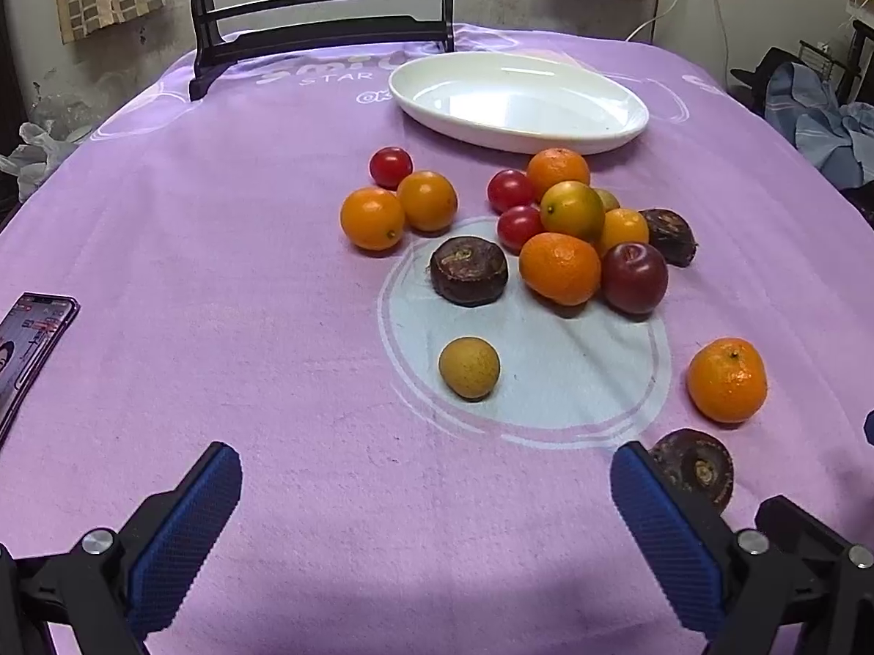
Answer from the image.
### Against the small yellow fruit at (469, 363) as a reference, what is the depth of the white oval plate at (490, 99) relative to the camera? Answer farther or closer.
farther

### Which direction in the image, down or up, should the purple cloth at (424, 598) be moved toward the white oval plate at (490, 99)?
up

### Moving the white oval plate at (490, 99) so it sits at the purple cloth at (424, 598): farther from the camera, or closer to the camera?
closer

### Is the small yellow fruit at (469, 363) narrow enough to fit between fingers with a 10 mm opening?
Nope

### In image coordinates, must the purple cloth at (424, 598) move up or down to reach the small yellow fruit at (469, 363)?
up

